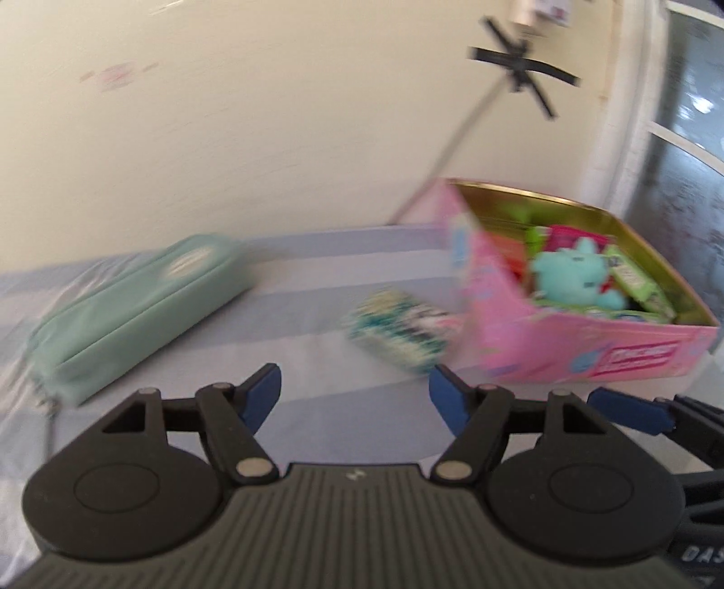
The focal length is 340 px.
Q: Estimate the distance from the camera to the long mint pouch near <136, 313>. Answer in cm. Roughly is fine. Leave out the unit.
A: 21
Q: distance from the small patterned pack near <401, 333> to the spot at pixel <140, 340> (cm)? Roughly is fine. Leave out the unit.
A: 20
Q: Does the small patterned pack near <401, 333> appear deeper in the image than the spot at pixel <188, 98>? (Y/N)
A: N.
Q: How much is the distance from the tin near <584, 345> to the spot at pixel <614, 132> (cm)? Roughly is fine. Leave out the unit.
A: 50
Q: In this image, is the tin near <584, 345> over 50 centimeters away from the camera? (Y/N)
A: N.
